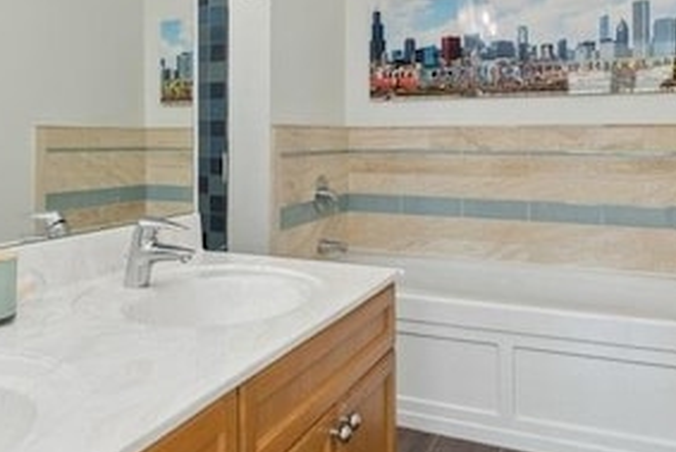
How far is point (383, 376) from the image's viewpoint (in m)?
1.62

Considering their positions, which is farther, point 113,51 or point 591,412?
point 591,412

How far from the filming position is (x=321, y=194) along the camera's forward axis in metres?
3.27

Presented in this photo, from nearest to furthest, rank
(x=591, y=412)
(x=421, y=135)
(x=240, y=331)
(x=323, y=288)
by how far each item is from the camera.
(x=240, y=331), (x=323, y=288), (x=591, y=412), (x=421, y=135)

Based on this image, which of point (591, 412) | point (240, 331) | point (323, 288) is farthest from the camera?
point (591, 412)

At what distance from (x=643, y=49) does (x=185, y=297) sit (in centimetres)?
249

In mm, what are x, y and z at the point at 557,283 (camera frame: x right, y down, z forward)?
(962, 239, 3322)

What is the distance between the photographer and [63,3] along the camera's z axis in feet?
4.66

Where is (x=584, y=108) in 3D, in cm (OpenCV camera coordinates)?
(108, -55, 326)

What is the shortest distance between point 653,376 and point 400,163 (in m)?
1.46

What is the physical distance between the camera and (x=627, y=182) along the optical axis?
10.7 ft

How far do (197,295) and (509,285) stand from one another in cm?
207

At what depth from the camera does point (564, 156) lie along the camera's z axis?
3307 millimetres

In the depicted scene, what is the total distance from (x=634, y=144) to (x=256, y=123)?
1688 mm

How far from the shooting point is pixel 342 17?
11.5 feet

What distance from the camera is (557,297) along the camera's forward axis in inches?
126

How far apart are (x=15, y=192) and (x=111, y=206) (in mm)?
322

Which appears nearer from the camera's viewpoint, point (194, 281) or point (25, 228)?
point (25, 228)

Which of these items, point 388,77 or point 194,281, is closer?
point 194,281

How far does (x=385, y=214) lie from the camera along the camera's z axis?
3.60 metres

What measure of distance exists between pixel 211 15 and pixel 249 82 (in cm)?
45

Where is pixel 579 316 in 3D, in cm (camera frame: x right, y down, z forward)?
(84, 31, 265)

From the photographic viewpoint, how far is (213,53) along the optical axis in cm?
239
